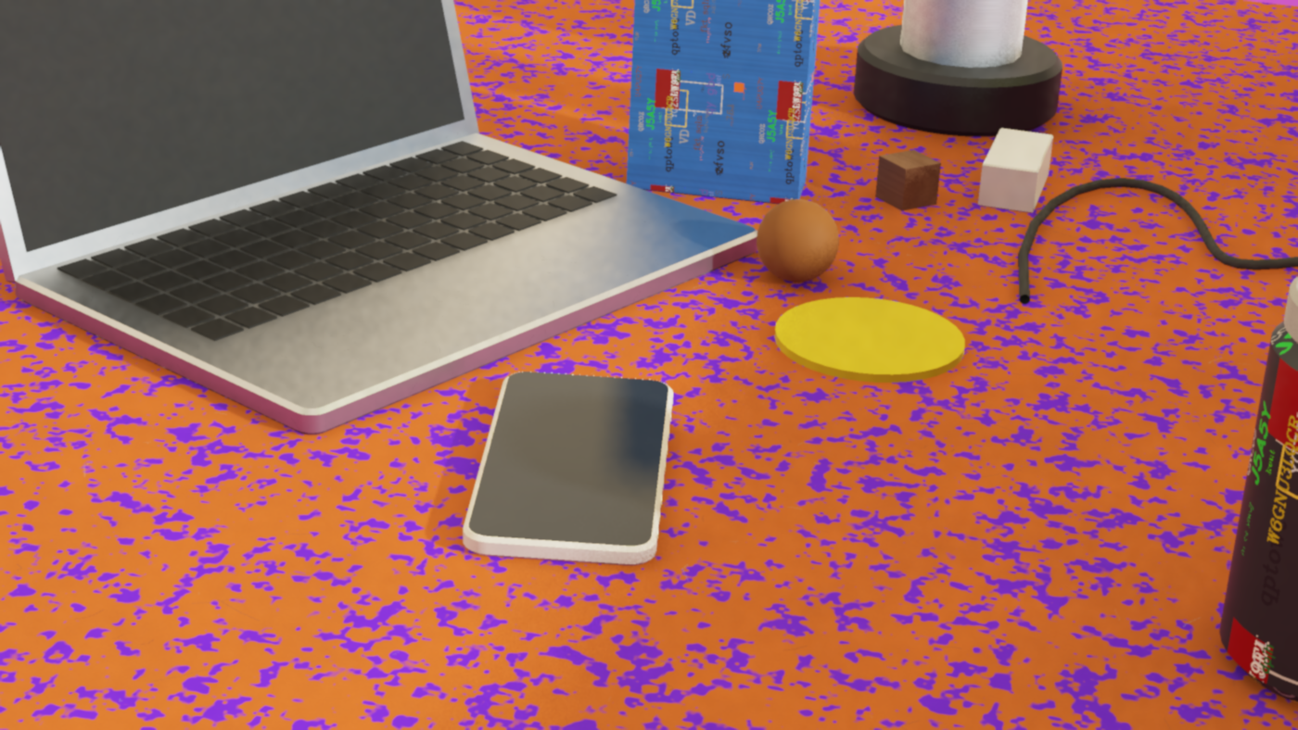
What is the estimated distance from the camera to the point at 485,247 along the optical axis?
1.084 meters

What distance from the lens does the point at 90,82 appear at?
1051 mm

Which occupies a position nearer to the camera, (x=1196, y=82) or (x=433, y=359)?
(x=433, y=359)

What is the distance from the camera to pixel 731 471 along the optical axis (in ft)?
2.984

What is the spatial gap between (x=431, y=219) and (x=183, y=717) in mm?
427

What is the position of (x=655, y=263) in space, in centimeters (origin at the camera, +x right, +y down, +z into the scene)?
(0.3, -4.8, 107.6)

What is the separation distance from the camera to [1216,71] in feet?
4.754

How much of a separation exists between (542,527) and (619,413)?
4.08 inches

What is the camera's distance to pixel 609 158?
124.4 centimetres

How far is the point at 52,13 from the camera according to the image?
3.396 feet

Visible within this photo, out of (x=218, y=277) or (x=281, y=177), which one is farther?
(x=281, y=177)

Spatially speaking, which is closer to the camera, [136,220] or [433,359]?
[433,359]

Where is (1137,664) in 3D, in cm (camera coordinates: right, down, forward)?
(17.0, 10.5, 79.0)

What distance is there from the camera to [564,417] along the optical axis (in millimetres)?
928

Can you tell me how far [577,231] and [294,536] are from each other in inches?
12.23

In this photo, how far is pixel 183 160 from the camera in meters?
1.092

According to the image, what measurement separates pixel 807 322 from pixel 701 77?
7.43 inches
